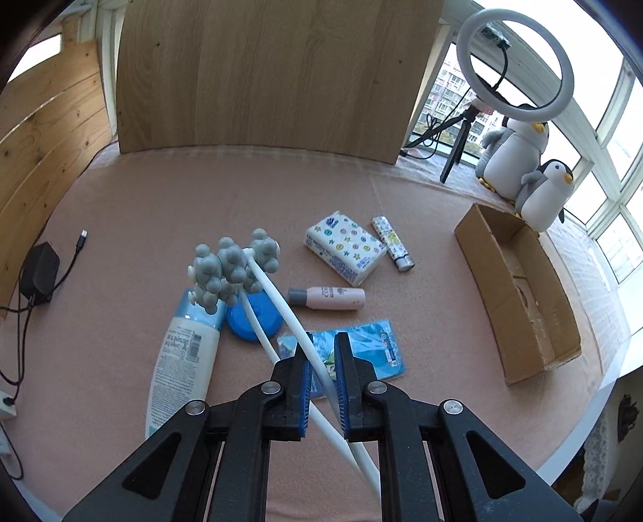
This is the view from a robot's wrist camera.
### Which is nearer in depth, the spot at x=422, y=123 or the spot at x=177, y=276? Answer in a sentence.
The spot at x=177, y=276 is closer.

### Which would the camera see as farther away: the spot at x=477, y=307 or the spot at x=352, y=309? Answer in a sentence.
The spot at x=477, y=307 is more distant.

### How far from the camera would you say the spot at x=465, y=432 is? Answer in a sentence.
It's roughly 2.0 in from the lens.

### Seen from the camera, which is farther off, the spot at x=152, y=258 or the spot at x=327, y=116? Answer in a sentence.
The spot at x=327, y=116 is the farther one.

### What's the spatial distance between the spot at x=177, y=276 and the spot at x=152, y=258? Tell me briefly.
approx 1.7 in

